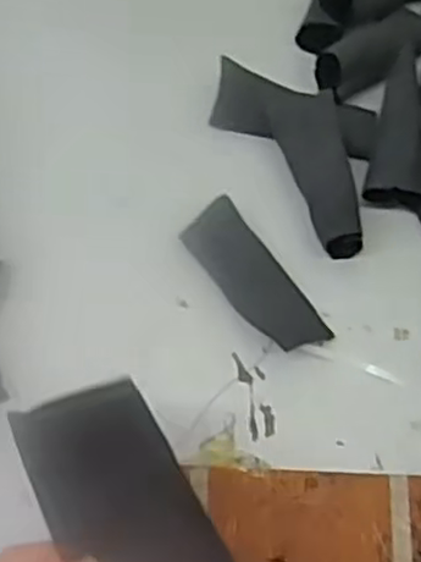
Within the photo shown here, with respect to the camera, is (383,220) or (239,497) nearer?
(239,497)

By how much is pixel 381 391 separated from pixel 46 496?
0.206m

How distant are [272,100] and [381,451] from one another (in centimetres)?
22.8

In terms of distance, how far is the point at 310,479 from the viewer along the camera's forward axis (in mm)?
393

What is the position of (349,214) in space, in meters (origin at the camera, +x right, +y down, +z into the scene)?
(0.081, -0.038, 0.463)

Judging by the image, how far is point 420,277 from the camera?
18.22 inches

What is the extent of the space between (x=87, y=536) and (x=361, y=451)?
0.181 meters

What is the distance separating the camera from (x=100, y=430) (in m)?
0.304

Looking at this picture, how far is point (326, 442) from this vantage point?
418 mm

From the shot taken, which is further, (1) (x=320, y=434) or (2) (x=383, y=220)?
(2) (x=383, y=220)

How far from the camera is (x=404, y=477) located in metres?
0.394

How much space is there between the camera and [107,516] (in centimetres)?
28.6

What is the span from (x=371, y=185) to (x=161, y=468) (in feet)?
0.808

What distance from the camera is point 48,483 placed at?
301 millimetres

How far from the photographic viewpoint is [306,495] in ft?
1.273

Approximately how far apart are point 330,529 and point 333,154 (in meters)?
0.221

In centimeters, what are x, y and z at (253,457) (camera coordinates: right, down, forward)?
(2.2, 9.1, 40.5)

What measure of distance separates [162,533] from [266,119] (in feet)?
0.983

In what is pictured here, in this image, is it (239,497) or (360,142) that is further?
(360,142)

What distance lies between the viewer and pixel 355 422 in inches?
16.67

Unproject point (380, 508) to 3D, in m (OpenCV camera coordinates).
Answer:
(0.084, 0.113, 0.385)
